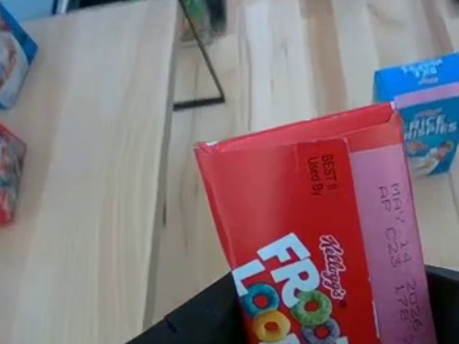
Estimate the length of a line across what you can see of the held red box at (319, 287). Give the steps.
Real span: about 3.7 cm
Endpoints: (240, 302), (423, 268)
Apparent span = sqrt((423 - 240)^2 + (302 - 268)^2) = 186 px
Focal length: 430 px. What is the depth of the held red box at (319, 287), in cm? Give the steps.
Distance = focal length * real span / apparent span = 430 * 3.7 / 186 = 8.6 cm
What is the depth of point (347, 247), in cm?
8.3
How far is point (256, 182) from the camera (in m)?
0.08
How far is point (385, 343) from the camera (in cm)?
8.5
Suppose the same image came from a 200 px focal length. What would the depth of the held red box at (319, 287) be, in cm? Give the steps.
Distance = focal length * real span / apparent span = 200 * 3.7 / 186 = 4.0 cm
